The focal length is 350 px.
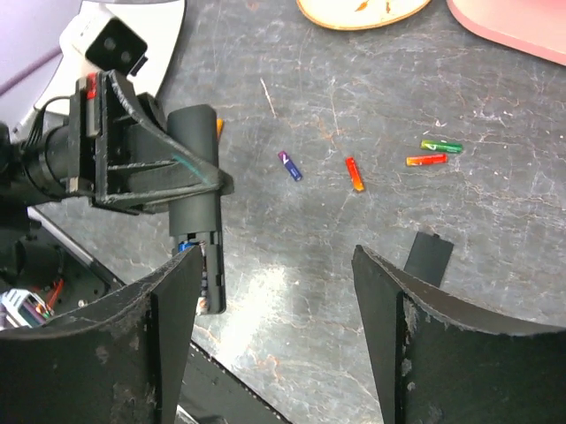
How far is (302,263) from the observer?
0.400 m

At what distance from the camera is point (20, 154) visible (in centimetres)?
26.8

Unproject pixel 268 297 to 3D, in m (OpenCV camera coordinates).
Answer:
(-0.015, 0.098, 0.399)

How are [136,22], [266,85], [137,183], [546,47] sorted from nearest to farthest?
1. [137,183]
2. [546,47]
3. [266,85]
4. [136,22]

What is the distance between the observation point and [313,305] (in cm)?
38.4

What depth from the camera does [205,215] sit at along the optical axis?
238mm

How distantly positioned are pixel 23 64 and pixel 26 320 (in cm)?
43.1

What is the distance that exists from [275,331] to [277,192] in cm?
16.5

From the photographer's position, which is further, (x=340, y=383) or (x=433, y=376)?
(x=340, y=383)

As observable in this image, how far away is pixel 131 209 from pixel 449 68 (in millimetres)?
397

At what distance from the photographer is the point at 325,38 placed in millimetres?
476

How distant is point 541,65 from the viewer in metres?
0.394

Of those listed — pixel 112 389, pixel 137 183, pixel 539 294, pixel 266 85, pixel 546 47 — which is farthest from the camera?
pixel 266 85

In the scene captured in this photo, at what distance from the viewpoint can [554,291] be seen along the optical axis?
332mm

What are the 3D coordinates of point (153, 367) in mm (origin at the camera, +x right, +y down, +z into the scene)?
(-35, 43, 94)

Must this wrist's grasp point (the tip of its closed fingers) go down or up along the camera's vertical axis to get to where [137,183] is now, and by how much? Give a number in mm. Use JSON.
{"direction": "up", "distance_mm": 39}

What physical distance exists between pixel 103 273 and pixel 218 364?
201mm

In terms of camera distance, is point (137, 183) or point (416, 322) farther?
point (137, 183)

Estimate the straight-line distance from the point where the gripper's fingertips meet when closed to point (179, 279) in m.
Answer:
0.046

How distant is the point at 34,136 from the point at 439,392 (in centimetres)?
31.7

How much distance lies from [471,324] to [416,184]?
347 millimetres

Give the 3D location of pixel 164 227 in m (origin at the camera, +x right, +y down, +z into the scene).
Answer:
(-0.155, 0.020, 0.457)

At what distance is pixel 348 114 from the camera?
43.6 cm

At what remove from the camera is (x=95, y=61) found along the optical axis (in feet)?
0.876

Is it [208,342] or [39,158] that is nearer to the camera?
[39,158]

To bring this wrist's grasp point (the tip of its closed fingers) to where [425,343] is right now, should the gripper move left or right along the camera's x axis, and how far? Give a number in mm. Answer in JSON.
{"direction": "right", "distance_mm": 35}

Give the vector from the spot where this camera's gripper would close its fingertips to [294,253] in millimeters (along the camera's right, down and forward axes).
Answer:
(17, 29, 256)
